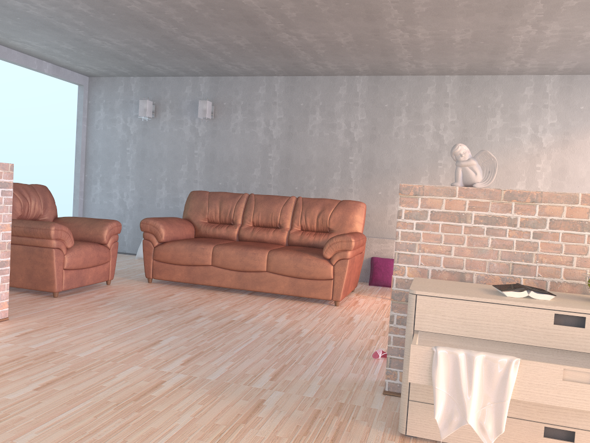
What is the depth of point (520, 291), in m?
2.089
